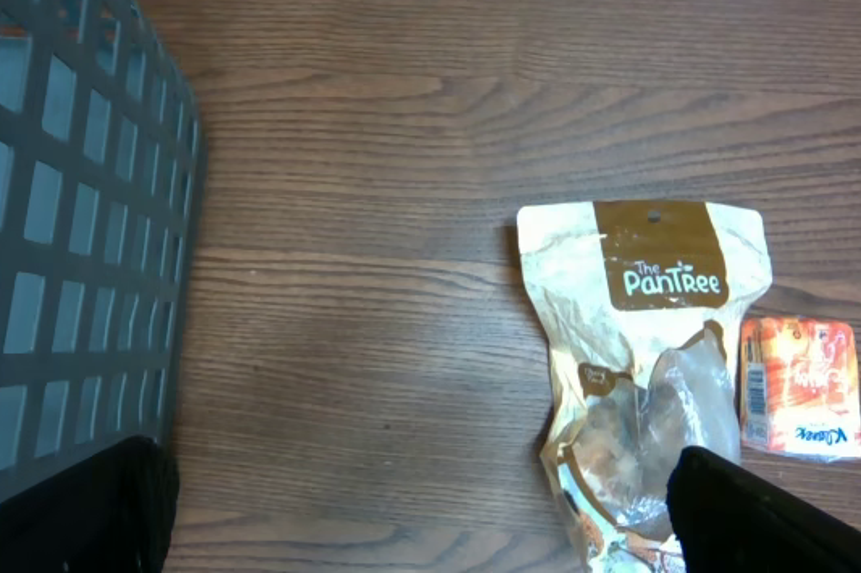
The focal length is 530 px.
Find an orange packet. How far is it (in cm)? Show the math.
Pixel: (800, 380)
Opposite edges: (801, 318), (801, 455)
Size in the image = 455 − 318 = 137 px
Real size ≈ 7.6 cm
Distance = focal length × real size / size in the image = 530 × 7.6 / 137 = 29.4 cm
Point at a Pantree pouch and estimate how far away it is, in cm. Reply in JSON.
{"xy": [646, 271], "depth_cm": 28.1}
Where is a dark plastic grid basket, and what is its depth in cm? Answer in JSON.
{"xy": [54, 152], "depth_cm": 17.6}
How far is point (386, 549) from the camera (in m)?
0.312
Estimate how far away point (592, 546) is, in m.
0.268
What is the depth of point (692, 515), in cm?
8.9
